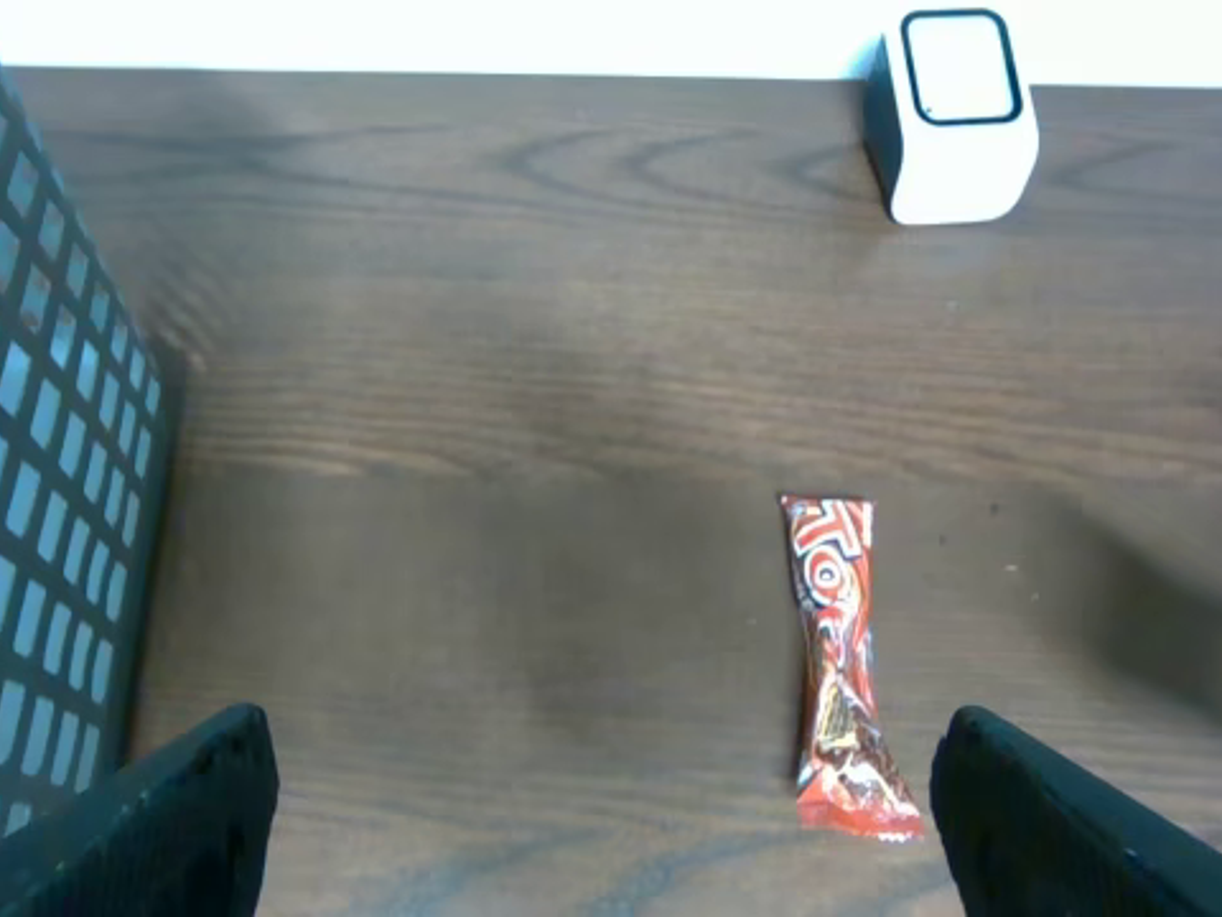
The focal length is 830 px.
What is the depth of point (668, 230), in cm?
55.3
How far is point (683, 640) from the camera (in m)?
0.42
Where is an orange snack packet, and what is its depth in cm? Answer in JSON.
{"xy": [856, 801], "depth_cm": 35.3}
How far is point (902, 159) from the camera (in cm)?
52.4
